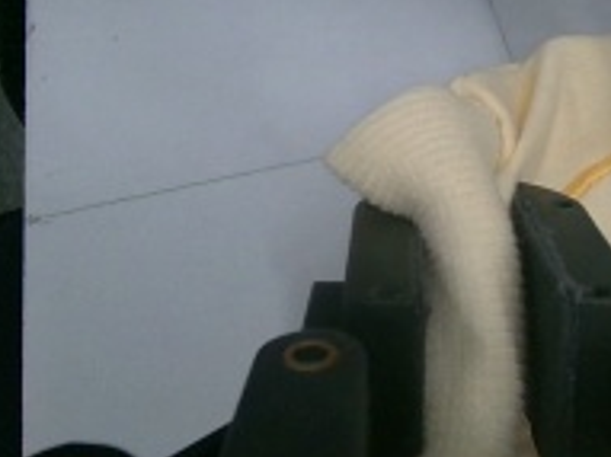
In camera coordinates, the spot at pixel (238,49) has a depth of 16.0 cm.
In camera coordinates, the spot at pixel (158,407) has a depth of 13.1 cm.
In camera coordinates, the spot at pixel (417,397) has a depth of 7.7 cm.
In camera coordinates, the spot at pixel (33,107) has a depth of 16.1 cm.
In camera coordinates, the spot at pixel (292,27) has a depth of 16.0 cm.
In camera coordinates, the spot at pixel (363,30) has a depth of 15.7 cm.
